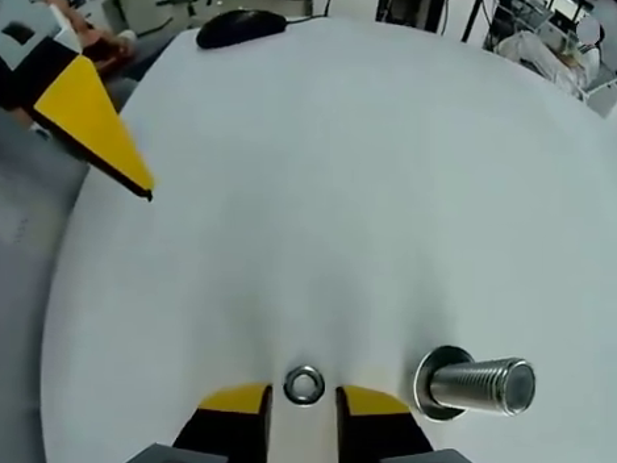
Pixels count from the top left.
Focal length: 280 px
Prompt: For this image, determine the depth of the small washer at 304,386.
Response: ~4.5 inches.

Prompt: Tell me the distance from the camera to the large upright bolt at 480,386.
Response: ~2.7 inches.

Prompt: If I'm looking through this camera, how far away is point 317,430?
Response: ~4.1 inches.

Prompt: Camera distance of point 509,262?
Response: ~5.8 inches.

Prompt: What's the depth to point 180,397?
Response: ~4.3 inches.

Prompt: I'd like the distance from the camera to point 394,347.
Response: ~4.9 inches.

